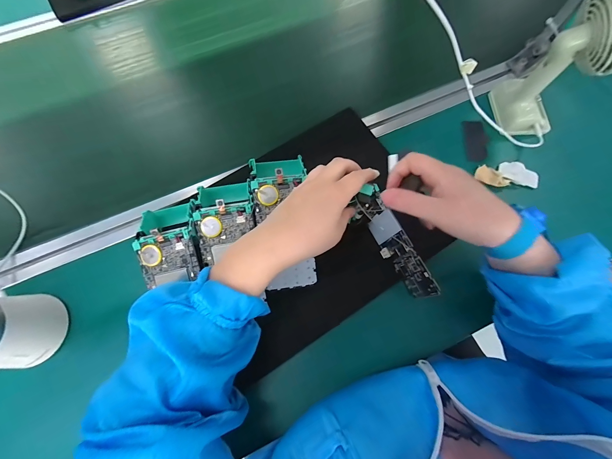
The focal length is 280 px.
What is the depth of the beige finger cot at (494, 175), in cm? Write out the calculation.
Endpoints: (475, 169), (509, 185)
Physical span ≈ 5.4 cm
Span in pixels = sqrt((509 - 475)^2 + (185 - 169)^2) = 38 px
Depth = focal length * physical span / span in pixels = 280 * 5.4 / 38 = 39.8 cm
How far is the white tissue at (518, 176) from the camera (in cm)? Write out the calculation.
Endpoints: (500, 163), (538, 187)
Physical span ≈ 6.5 cm
Span in pixels = sqrt((538 - 500)^2 + (187 - 163)^2) = 45 px
Depth = focal length * physical span / span in pixels = 280 * 6.5 / 45 = 40.4 cm
